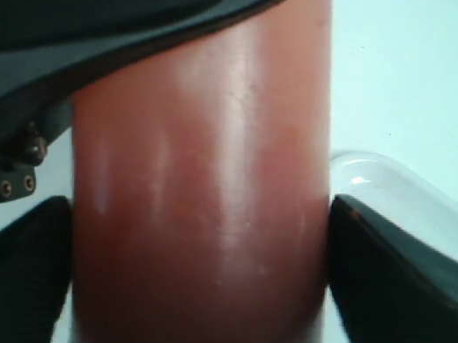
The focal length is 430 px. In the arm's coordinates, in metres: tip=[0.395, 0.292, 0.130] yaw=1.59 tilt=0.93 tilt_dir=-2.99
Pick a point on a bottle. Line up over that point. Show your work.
Bottle: pixel (203, 197)
Going straight down, the gripper lands at: (198, 248)
Offset right in the picture ≈ 0.007 m
Offset up in the picture ≈ -0.004 m
Picture right, in the arm's axes = (cos(yaw), sin(yaw)) = (cos(1.59), sin(1.59)) = (-0.019, 1.000)
Picture up, in the arm's axes = (-sin(yaw), cos(yaw)) = (-1.000, -0.019)
Move = offset right × picture right + offset up × picture up = 0.007 × (-0.019, 1.000) + (-0.004) × (-1.000, -0.019) = (0.004, 0.007) m
Target = tip + move = (0.395, 0.292) + (0.004, 0.007) = (0.399, 0.299) m
Length of the move = √(0.004² + 0.007²) = 0.008 m
Lined up to begin with (within 0.02 m)? 0.008 < 0.02, so yes
